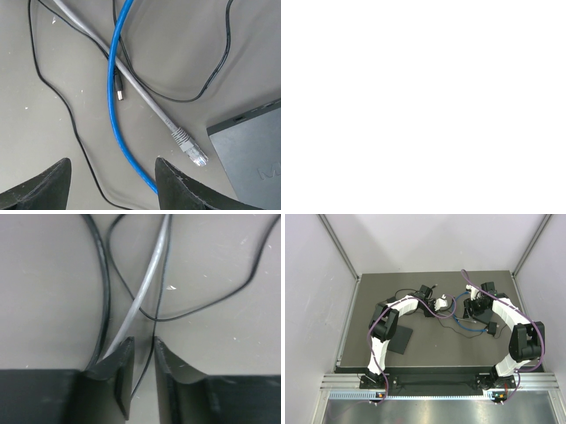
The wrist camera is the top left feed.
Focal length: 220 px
Operator: Quick sanity check: is the flat dark-grey switch box at (258, 165) closer than 20cm to the end effector tips? Answer yes or no.
Robot: yes
